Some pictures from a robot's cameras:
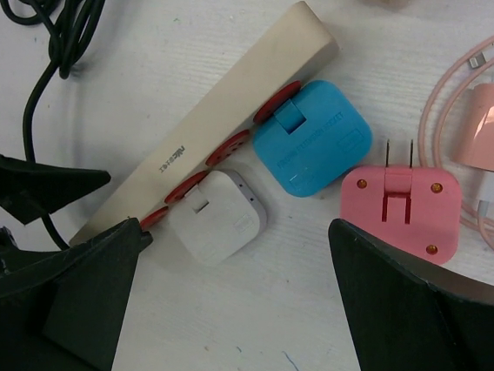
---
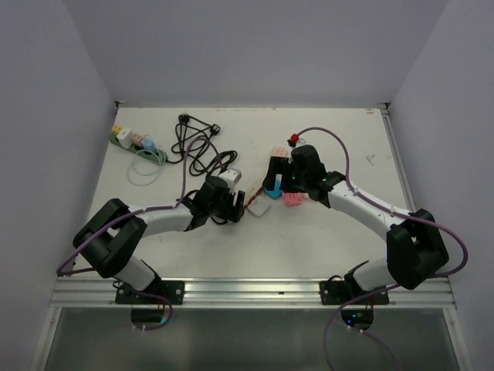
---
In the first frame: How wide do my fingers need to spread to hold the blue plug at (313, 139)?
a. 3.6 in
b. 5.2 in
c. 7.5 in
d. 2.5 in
d

